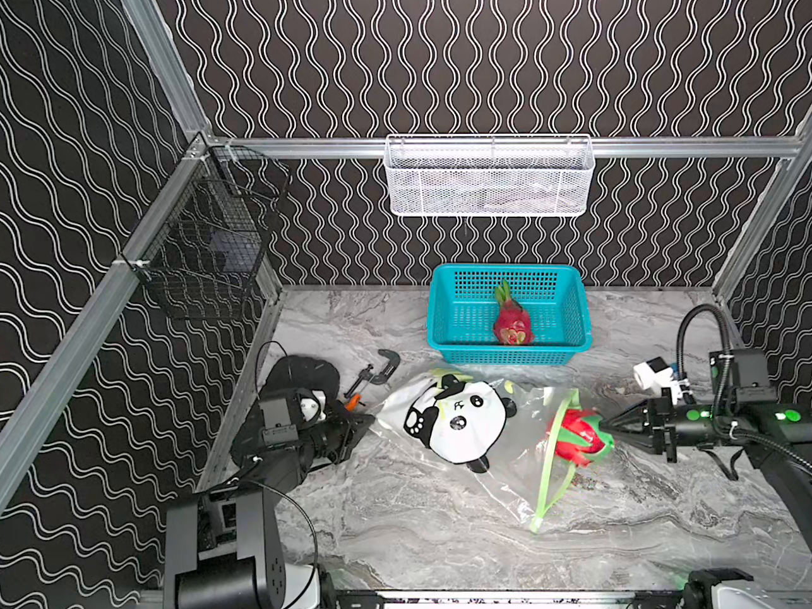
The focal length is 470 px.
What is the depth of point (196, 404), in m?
0.94
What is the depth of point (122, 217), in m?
0.73
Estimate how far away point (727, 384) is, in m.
0.61
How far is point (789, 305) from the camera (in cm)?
99.9
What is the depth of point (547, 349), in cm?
111.3
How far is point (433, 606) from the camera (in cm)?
78.8
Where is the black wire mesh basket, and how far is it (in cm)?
(206, 243), 96.7 cm
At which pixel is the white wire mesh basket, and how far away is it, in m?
(521, 174), 1.036 m
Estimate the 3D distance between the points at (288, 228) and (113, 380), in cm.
53.7
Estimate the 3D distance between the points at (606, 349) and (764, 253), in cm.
42.9
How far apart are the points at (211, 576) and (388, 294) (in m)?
0.85
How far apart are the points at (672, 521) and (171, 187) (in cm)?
108.7
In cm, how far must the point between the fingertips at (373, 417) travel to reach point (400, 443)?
7.3
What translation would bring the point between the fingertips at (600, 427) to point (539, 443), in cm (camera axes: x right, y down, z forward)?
-8.2, 3.7, 5.7
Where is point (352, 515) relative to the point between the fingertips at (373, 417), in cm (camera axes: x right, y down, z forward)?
-2.9, 17.3, -4.4
